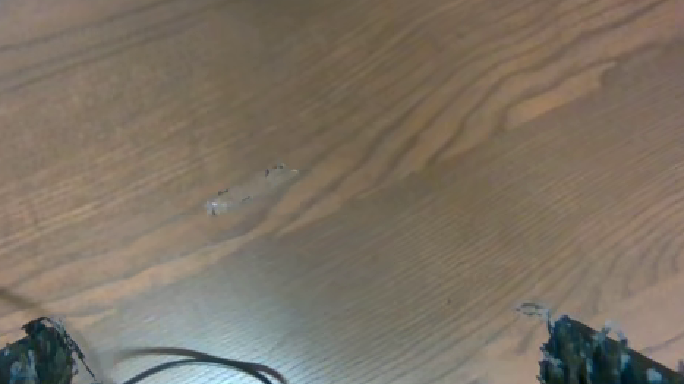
Operator: Check whether the distance from the camera to the small pale scuff at (249,189) is below 200 millimeters. Write 1 for yes and 0 for no.
Robot: 0
Operator: Check whether the distance from the camera to the spot at (60,358) is below 40 millimeters. Write 1 for yes and 0 for no.
Robot: 0
Operator: Check whether the distance from the camera to the spot at (624,195) is below 800 millimeters. Write 1 for yes and 0 for no.
Robot: 1
Operator: Check whether the distance from the camera to the spot at (71,31) is below 600 millimeters. Write 1 for yes and 0 for no.
Robot: 1
Operator: Check whether the distance from the camera to the spot at (283,290) is below 180 millimeters. Write 1 for yes and 0 for no.
Robot: 0
